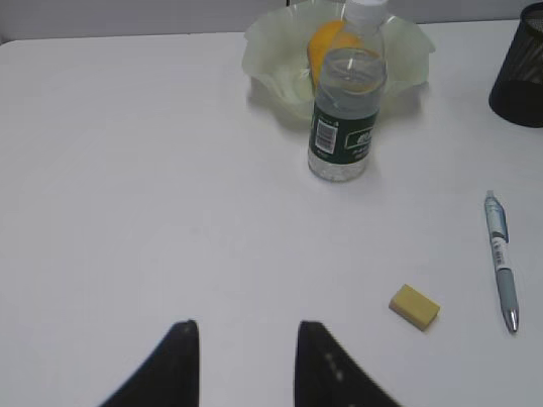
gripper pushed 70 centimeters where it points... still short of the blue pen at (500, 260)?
No.
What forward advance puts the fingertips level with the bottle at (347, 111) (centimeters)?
33.6 centimeters.
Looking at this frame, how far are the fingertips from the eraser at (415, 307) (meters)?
0.299 meters.
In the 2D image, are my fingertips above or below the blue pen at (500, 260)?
Below.
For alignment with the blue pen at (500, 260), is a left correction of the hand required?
No.
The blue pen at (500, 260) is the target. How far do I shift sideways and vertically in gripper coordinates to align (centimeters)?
Right 21.5 centimeters, down 10.0 centimeters.
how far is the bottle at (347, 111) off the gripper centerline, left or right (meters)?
Right 0.092 meters.
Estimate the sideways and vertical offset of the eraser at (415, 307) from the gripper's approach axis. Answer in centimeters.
Right 13.4 centimeters, down 12.2 centimeters.
